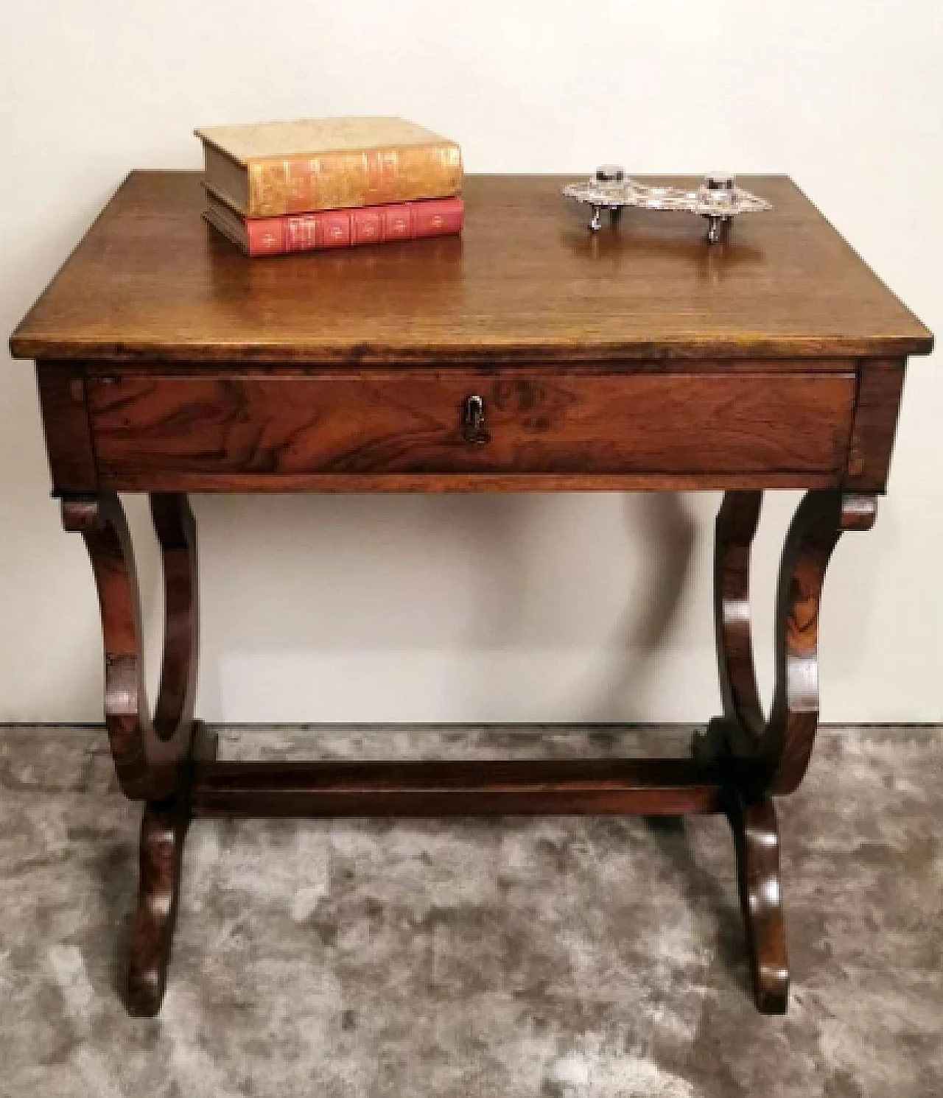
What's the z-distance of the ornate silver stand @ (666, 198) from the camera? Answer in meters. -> 1.79 m
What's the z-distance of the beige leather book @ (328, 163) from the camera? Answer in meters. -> 1.70 m
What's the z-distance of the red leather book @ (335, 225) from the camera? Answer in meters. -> 1.72 m
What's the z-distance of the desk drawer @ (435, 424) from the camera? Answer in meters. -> 1.61 m
